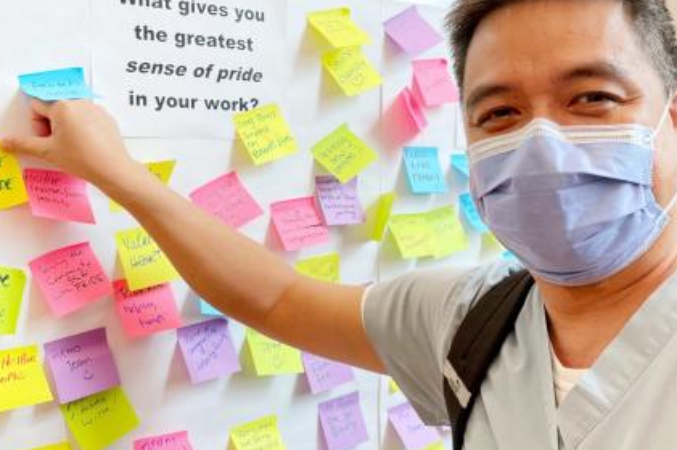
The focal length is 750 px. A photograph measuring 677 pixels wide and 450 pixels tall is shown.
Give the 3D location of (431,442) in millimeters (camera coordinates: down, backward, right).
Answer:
(396, -1387, 168)

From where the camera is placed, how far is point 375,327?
41.2 inches

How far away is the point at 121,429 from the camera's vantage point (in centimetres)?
103

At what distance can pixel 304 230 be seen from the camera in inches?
47.4

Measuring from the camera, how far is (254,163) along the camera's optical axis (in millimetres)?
1129

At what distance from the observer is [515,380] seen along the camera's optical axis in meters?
0.87

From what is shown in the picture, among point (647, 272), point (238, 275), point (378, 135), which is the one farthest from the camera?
point (378, 135)

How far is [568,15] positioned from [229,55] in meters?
0.50

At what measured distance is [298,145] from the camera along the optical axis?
1.19 metres

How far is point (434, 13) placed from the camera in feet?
4.48

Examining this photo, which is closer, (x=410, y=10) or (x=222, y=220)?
(x=222, y=220)

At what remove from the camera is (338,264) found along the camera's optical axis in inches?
49.7

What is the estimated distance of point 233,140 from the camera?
1114mm

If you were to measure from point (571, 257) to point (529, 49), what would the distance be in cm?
23

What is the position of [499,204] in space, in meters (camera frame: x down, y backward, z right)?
(-0.02, -0.85, 0.18)

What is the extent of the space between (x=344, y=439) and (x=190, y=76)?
0.65 m

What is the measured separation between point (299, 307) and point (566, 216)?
42 cm

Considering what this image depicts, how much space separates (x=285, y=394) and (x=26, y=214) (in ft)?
1.64

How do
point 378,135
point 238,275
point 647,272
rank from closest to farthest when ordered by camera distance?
point 647,272 < point 238,275 < point 378,135

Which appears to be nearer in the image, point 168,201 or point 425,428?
point 168,201

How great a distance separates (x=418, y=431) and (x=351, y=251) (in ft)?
1.17

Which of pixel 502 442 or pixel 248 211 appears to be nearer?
pixel 502 442

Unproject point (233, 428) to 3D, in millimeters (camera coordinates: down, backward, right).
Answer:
(309, -1144, -159)
